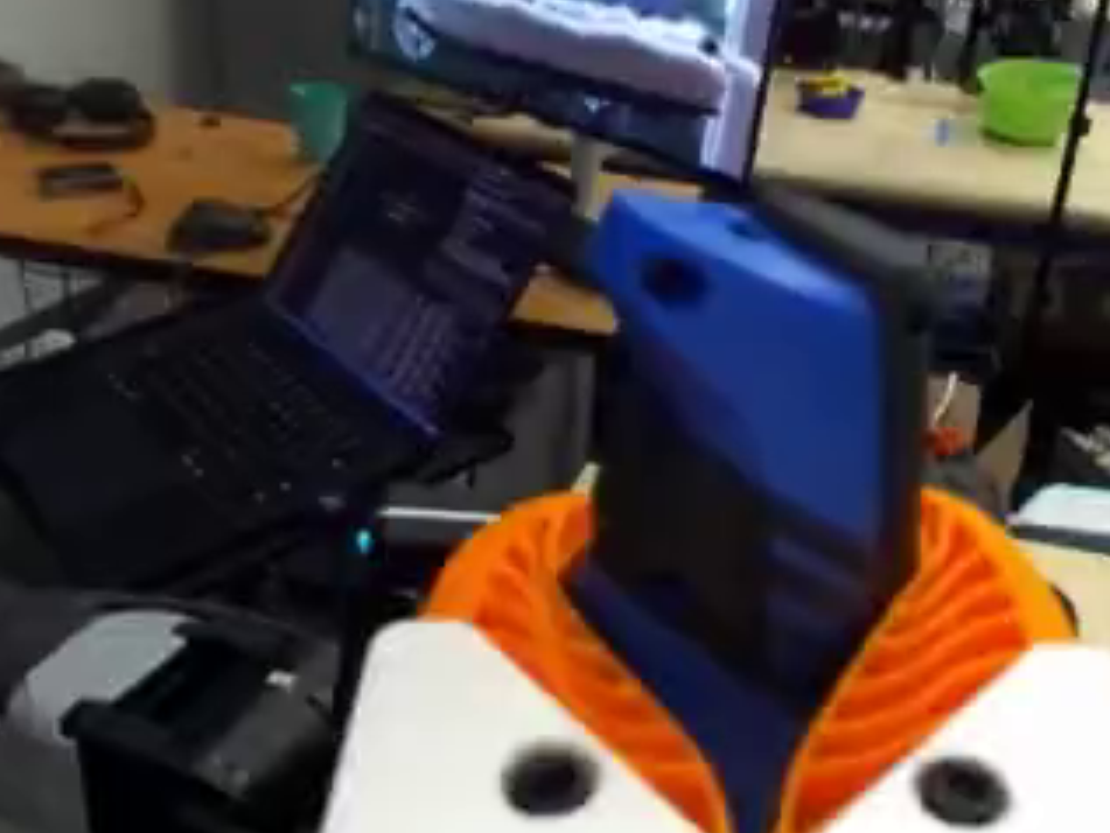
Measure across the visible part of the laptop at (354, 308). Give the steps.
Physical span ≈ 41.9 cm
Edge pixels: (46, 535), (543, 171)
Apparent span = √((543 - 46)² + (535 - 171)²) = 616 px
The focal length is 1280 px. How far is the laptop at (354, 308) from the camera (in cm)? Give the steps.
Depth = focal length · physical span / apparent span = 1280 · 41.9 / 616 = 87.1 cm
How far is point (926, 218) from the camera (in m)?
2.344
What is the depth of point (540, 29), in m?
1.597
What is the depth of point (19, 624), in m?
0.394
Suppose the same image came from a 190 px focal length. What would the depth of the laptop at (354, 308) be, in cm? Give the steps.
Depth = focal length · physical span / apparent span = 190 · 41.9 / 616 = 12.9 cm
